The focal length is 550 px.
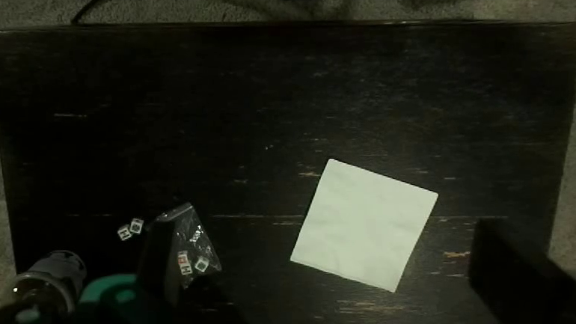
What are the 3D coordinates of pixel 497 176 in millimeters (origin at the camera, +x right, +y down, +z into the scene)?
(283, 20, 790)

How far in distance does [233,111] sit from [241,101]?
1.9 cm

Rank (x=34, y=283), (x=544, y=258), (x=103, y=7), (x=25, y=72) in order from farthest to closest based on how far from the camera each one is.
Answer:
1. (x=103, y=7)
2. (x=25, y=72)
3. (x=34, y=283)
4. (x=544, y=258)

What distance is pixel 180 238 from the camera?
0.806 m

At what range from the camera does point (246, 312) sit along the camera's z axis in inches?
33.03

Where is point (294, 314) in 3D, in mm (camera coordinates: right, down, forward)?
(9, 234, 840)

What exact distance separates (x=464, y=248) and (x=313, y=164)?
0.248 metres

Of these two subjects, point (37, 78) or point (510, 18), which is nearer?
point (37, 78)

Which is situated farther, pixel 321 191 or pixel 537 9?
pixel 537 9

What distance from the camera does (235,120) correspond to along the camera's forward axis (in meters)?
0.772

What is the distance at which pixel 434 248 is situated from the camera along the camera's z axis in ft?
2.676

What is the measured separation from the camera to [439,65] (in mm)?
755

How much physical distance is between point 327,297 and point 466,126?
31.4 cm

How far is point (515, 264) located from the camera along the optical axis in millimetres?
144

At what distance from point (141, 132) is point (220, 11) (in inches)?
18.72

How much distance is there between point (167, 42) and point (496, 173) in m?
0.485

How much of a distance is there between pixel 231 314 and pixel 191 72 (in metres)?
0.374

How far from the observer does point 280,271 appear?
2.702 ft

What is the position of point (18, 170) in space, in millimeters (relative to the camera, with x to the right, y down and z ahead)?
(-406, 12, 787)

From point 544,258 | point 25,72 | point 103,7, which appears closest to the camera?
point 544,258

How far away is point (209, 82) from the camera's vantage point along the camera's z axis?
2.494 ft

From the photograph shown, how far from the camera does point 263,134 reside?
777mm

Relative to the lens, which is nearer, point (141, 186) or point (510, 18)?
point (141, 186)
